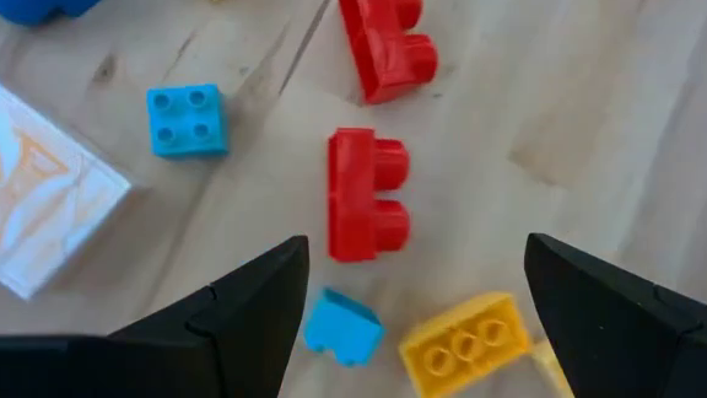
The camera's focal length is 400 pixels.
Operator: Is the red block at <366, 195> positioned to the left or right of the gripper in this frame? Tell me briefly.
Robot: The answer is left.
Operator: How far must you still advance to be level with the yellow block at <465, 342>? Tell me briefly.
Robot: Estimated 6.9 cm.
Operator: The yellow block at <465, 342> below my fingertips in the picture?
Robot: Yes.
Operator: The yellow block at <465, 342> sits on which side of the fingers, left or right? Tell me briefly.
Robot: I'm going with right.
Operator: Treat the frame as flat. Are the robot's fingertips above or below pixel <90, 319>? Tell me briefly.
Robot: The robot's fingertips appear above pixel <90, 319> in the frame.
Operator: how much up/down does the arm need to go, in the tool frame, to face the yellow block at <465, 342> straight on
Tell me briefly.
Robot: Roughly 9.4 cm down.
